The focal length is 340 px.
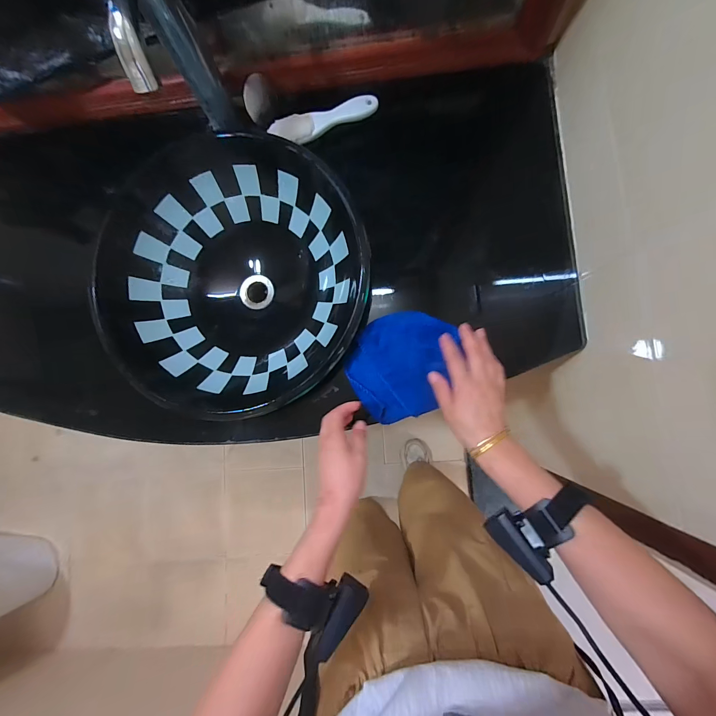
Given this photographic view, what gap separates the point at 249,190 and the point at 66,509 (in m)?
1.608

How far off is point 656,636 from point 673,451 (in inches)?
7.47

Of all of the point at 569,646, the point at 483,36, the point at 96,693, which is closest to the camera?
the point at 569,646

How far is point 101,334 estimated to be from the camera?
19.38 inches

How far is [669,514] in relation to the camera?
1.185 feet

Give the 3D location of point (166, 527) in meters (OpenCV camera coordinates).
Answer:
(-0.686, 0.605, 1.222)

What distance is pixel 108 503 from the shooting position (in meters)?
1.326

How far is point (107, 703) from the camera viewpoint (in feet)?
4.141

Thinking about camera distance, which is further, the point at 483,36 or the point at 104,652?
the point at 104,652

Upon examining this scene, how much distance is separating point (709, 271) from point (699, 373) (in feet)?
0.313

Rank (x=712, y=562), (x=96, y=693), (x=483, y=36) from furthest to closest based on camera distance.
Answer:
(x=96, y=693), (x=483, y=36), (x=712, y=562)

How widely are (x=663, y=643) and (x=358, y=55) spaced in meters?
0.724

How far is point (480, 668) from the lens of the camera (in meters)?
0.278

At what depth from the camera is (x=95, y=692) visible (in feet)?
4.105

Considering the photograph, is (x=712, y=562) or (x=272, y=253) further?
(x=272, y=253)

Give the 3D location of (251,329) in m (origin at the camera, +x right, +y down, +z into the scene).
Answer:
(-0.186, -0.050, 0.596)

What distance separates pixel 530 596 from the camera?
1.428 feet

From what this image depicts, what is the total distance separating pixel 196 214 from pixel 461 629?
2.239 ft

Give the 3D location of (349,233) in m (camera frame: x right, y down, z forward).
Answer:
(-0.011, -0.177, 0.484)

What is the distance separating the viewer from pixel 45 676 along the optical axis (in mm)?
1179

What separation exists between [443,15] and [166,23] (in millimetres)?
352

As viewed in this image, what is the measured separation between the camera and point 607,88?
40.6 centimetres

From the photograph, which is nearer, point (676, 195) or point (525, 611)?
point (676, 195)
